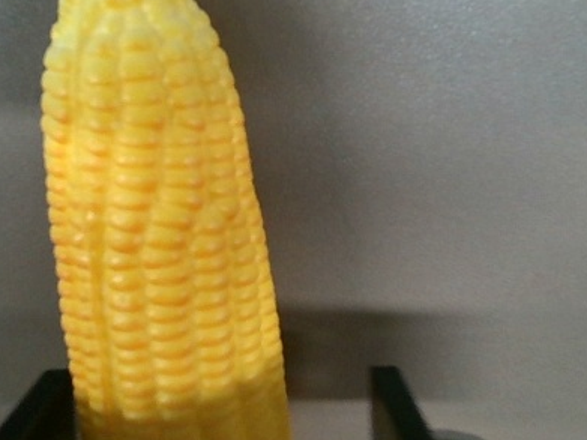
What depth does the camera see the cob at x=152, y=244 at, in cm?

10.6

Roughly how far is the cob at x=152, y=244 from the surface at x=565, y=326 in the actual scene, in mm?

117

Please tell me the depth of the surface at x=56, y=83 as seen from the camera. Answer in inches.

4.1

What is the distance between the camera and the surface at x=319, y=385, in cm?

16.8

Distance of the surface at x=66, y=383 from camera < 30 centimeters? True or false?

True.

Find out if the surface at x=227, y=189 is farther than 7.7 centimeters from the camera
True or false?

True.

